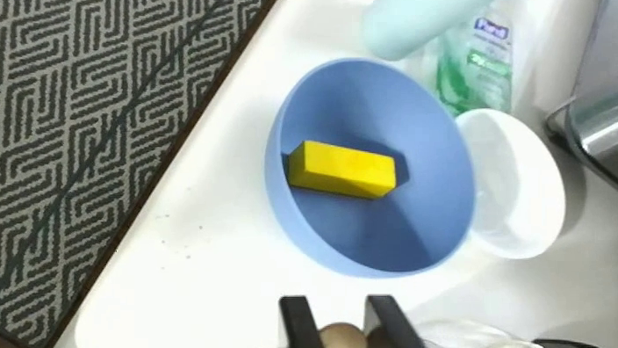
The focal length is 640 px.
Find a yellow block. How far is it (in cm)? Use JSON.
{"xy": [334, 170], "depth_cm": 49.3}
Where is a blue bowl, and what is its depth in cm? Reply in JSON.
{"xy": [356, 105], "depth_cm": 51.3}
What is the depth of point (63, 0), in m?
1.53
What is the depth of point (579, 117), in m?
0.57
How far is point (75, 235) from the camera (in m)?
1.39
